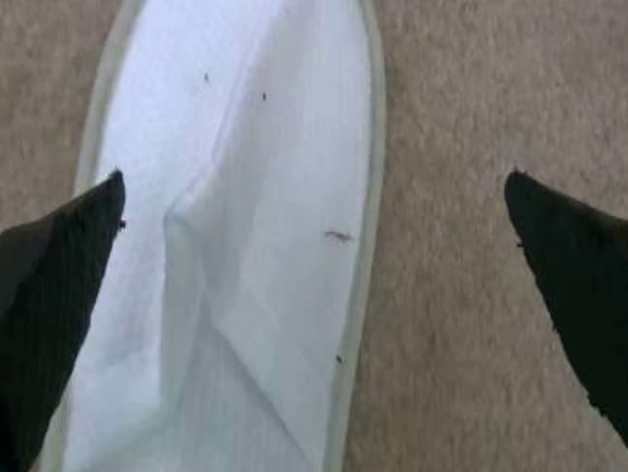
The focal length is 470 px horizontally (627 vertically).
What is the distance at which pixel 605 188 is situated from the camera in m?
0.20

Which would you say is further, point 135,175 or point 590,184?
point 590,184

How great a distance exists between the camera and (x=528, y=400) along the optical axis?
0.17 metres

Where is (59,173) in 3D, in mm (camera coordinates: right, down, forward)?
(-83, -15, 145)

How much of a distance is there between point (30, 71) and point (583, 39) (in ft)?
0.74

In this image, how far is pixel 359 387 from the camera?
15.6cm

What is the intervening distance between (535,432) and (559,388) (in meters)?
0.02

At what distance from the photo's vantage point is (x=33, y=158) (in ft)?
0.47

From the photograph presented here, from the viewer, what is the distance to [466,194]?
18.0cm

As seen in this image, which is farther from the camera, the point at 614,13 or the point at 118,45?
the point at 614,13

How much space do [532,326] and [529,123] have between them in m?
0.06

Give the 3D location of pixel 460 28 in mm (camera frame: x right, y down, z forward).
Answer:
(62, -66, 197)

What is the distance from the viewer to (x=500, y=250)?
179 millimetres

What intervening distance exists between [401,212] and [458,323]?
0.04 m

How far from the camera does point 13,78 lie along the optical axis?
147 millimetres

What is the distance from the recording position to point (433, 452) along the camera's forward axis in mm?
157

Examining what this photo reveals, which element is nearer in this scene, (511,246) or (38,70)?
(38,70)
